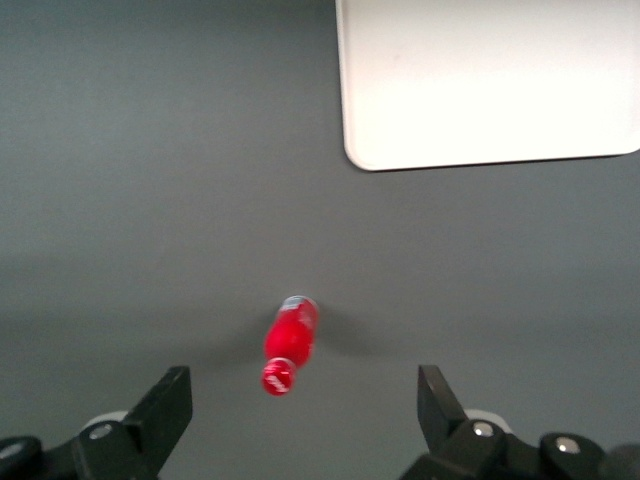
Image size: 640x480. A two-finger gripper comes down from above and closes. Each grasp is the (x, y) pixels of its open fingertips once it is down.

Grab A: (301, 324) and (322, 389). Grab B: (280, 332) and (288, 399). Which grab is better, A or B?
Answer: B

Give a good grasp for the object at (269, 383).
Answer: [[242, 360], [320, 361]]

